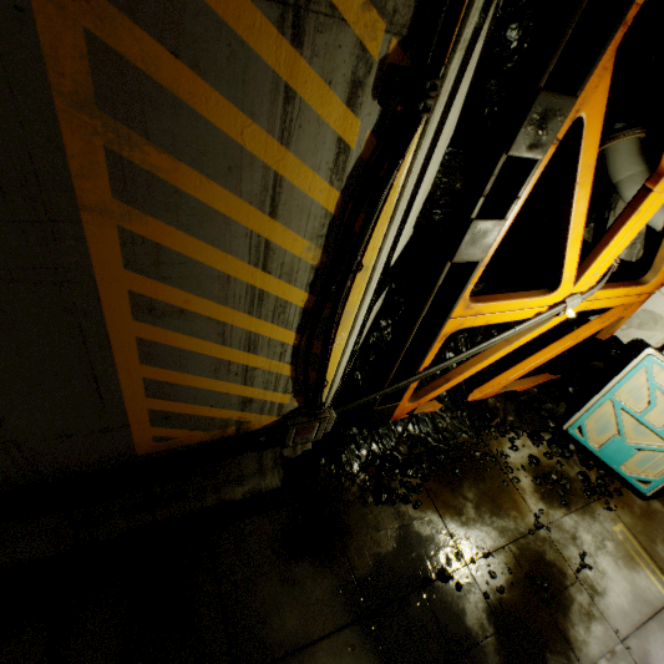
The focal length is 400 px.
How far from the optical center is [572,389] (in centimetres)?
779

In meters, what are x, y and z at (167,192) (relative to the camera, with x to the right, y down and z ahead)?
(-0.97, -0.82, 2.45)

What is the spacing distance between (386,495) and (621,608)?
3.47m

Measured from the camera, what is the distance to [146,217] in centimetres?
251

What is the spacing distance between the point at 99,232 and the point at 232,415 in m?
2.45

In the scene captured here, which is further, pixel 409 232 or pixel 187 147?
pixel 409 232

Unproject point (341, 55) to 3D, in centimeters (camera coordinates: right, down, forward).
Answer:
(6, -152, 227)

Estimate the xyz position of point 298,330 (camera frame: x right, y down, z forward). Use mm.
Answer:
(-311, -5, 3786)

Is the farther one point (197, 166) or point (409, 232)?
point (409, 232)

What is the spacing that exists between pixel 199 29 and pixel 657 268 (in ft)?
23.1

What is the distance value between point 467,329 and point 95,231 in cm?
617

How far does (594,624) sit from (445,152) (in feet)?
21.0

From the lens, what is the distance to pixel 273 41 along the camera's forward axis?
6.93 ft

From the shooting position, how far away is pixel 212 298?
3.14 meters

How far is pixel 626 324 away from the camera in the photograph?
7105mm

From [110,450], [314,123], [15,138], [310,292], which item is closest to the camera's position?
[15,138]

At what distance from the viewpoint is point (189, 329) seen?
10.8 ft

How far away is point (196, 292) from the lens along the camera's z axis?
3.04 m

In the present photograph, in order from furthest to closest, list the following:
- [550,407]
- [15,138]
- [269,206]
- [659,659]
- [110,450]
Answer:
[550,407], [659,659], [110,450], [269,206], [15,138]

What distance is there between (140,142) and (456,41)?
75.8 inches

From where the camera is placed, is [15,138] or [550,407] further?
[550,407]

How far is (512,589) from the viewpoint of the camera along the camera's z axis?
16.3 ft

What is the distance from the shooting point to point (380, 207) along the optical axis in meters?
3.02
